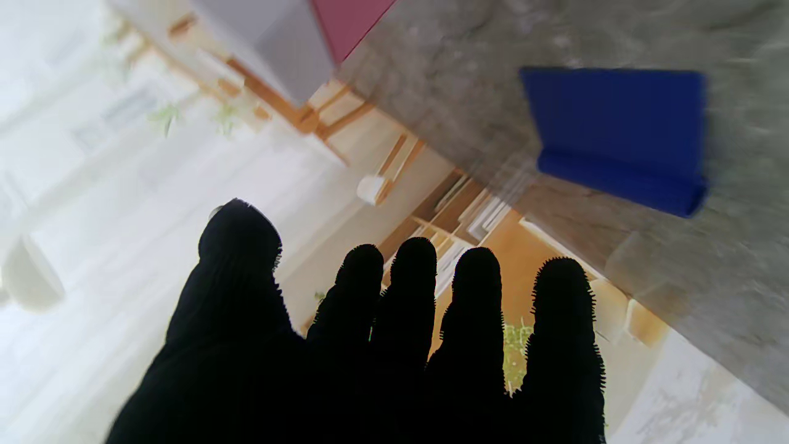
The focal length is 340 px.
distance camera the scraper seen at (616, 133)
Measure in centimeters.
22.0
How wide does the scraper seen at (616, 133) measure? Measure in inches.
4.2
